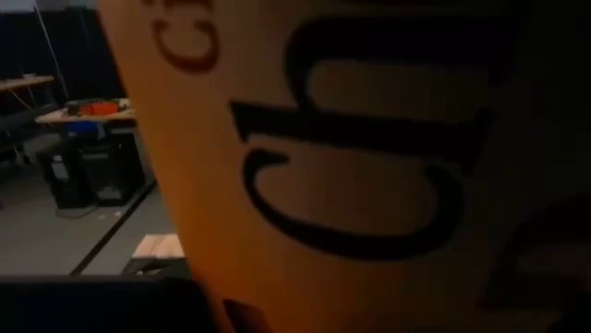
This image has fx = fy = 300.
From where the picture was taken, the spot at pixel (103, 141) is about 9 feet away.
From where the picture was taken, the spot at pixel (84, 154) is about 8 feet away.
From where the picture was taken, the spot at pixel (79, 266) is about 6 feet away.
